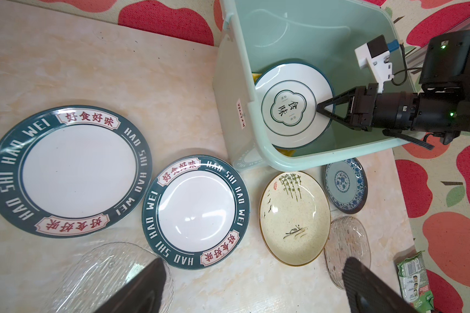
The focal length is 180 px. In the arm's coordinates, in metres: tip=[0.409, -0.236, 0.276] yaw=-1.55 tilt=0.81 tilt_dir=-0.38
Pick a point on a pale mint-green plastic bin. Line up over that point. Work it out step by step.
Pale mint-green plastic bin: at (309, 34)
Where the gripper would land: (197, 229)
Offset right in the picture ~ 0.166 m
Offset up in the picture ~ 0.336 m
Picture right, in the arm's axes = (cos(yaw), sin(yaw)) = (cos(-1.55), sin(-1.55)) = (0.021, -1.000)
Picture up, in the arm's axes = (-sin(yaw), cos(yaw)) = (1.000, 0.021)
Move = offset right * picture right + offset up * picture up = 0.166 * (0.021, -1.000) + 0.336 * (1.000, 0.021) = (0.339, -0.159) m
New position = tip + move = (0.409, -0.236) + (0.339, -0.159) = (0.748, -0.395) m
Length of the move = sqrt(0.339**2 + (-0.159)**2) = 0.374 m
Lined up before the move (within 0.02 m)? 0.374 >= 0.02, so no
